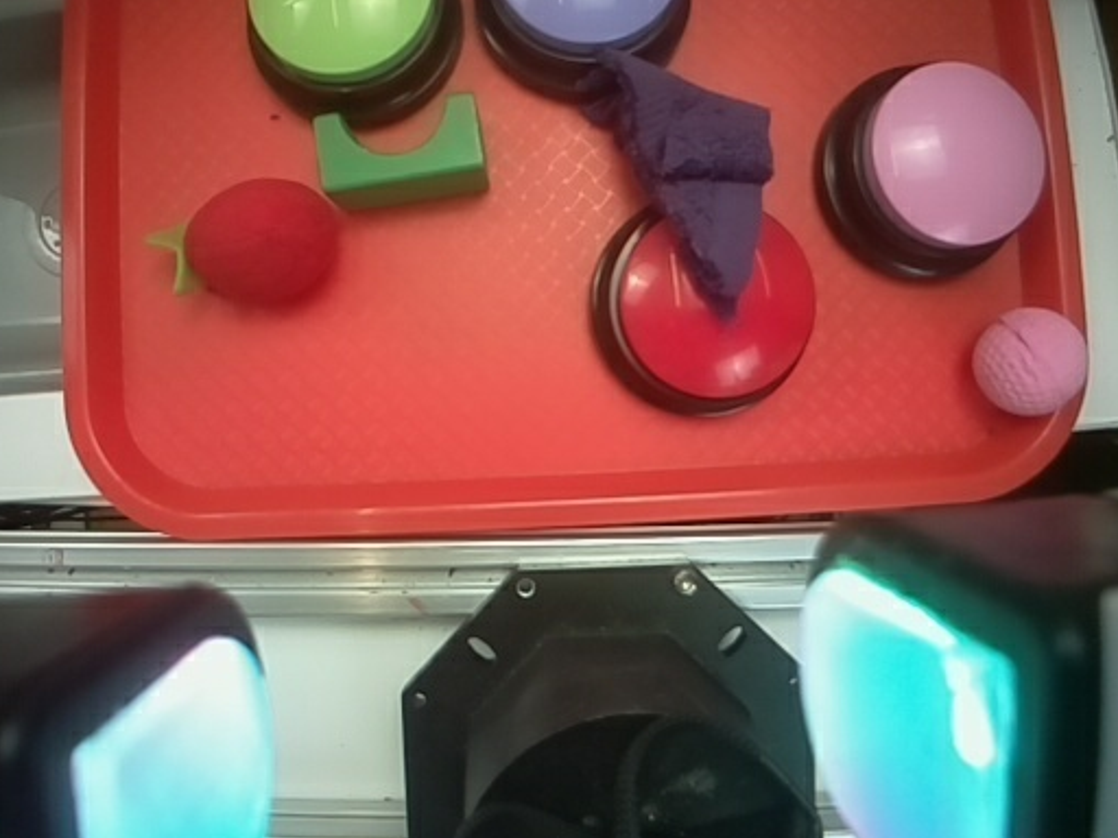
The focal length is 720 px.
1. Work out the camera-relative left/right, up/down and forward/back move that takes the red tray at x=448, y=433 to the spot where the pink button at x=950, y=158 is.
18.6 centimetres right; 10.2 centimetres up; 2.6 centimetres back.
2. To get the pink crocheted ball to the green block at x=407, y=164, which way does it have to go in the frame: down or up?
Up.
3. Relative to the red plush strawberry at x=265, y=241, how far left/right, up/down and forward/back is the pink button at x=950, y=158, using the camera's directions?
24.6 centimetres right; 3.3 centimetres up; 0.8 centimetres forward.
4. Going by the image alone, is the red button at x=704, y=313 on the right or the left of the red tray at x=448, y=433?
Right.
